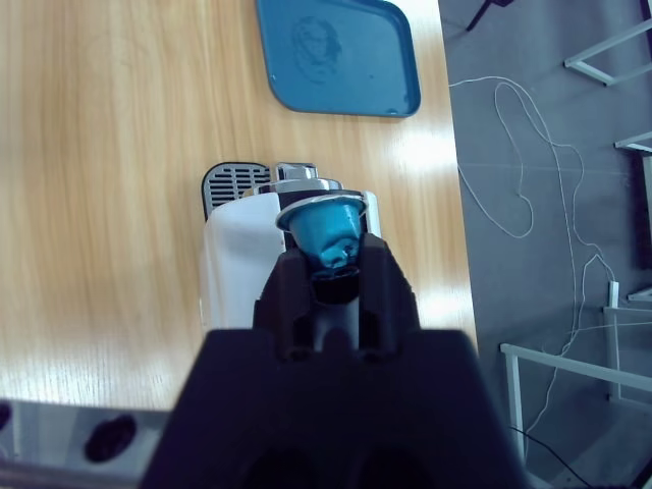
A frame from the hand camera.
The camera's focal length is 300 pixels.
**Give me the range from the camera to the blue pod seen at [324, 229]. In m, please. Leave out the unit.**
0.108

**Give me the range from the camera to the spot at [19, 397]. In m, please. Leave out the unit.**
0.252

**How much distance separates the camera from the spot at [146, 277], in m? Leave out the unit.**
0.302

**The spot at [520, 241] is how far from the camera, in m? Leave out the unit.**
1.763

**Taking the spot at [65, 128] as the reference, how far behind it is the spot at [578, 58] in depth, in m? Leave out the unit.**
1.759

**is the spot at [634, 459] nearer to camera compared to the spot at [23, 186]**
no

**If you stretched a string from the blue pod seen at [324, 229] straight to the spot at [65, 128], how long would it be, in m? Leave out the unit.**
0.317

